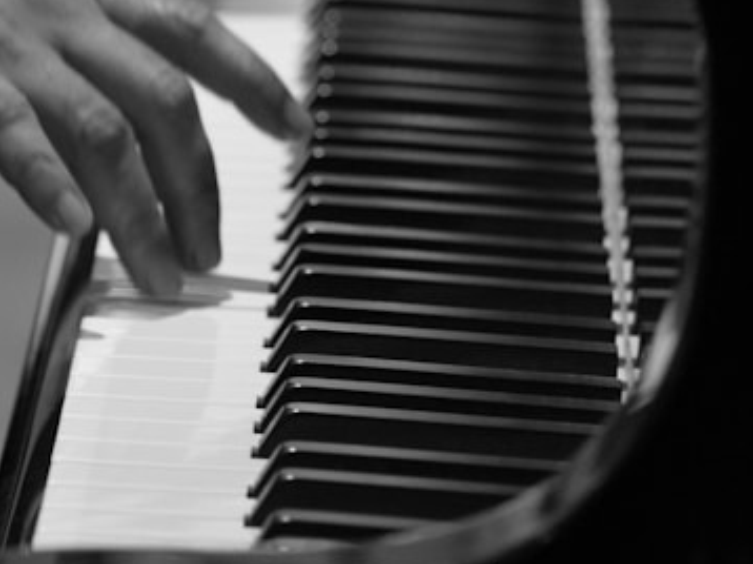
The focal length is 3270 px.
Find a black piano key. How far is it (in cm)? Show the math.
Location: (451, 379)
Edge pixels: (278, 367), (619, 388)
Span in the image = sqrt((619 - 278)^2 + (388 - 367)^2) = 342 px
Actual span: about 9.6 cm
Depth = focal length * actual span / span in the image = 3270 * 9.6 / 342 = 91.8 cm
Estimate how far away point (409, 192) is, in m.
1.035
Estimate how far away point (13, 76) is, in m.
0.942
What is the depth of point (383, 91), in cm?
110.9
